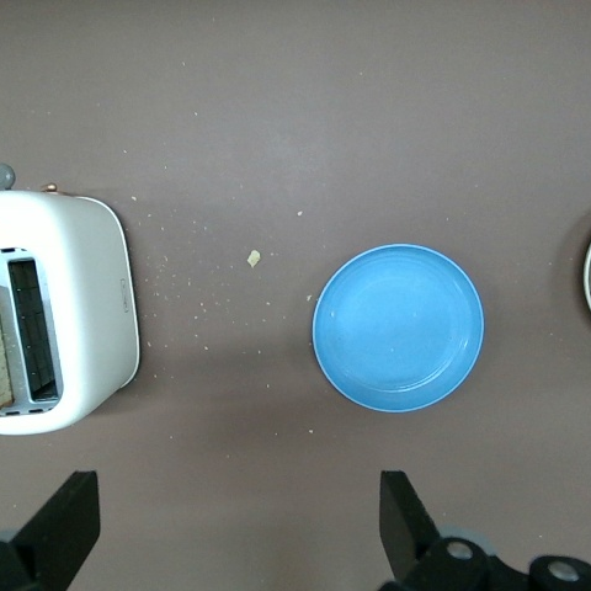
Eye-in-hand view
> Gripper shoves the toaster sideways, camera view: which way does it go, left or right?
Left
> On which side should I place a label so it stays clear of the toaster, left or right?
Right
